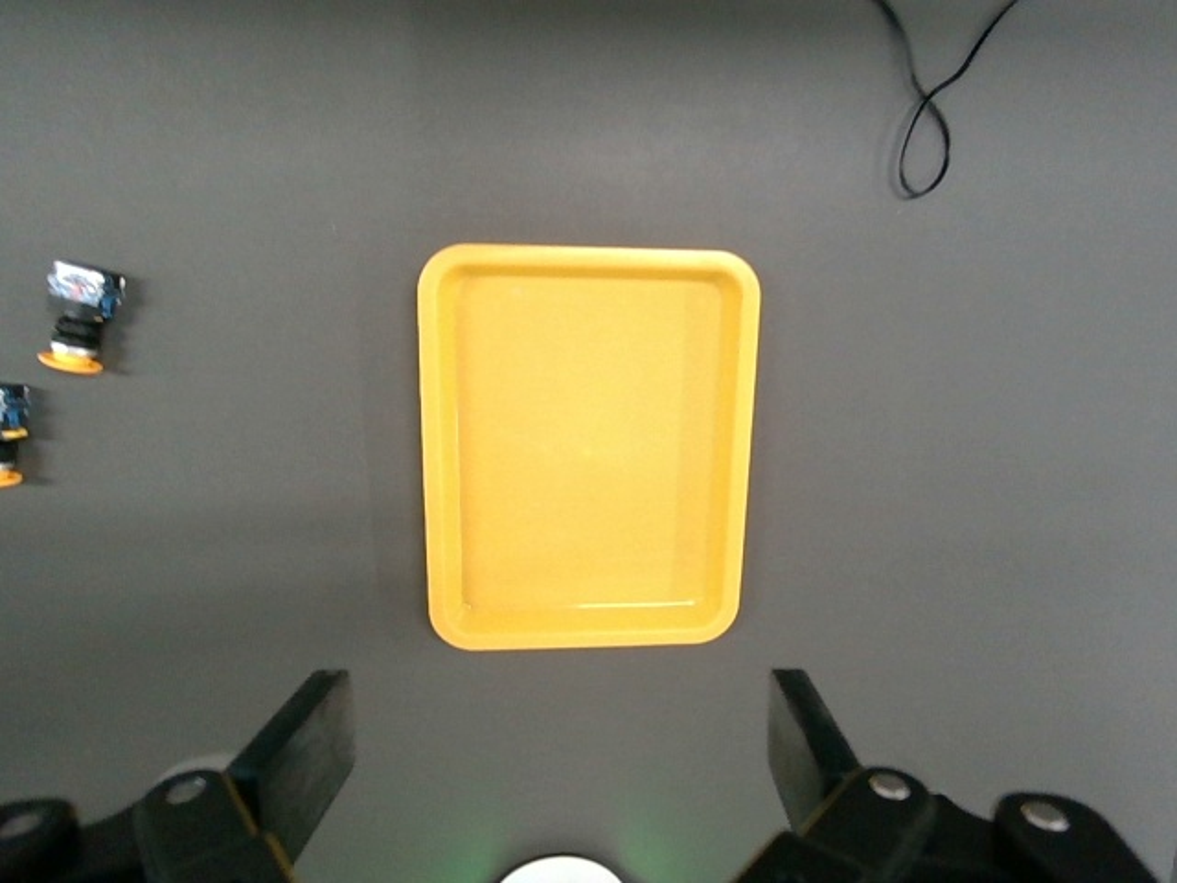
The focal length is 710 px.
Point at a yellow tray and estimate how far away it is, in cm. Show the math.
Location: (591, 372)
Opposite edges: (588, 249), (588, 644)
Apparent size = 644 - 249 = 395 px
Actual size ≈ 33.4 cm
Depth = focal length × actual size / apparent size = 710 × 33.4 / 395 = 60.0 cm
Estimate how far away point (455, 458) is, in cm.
59.1
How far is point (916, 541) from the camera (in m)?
0.66
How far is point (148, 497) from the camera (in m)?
0.58
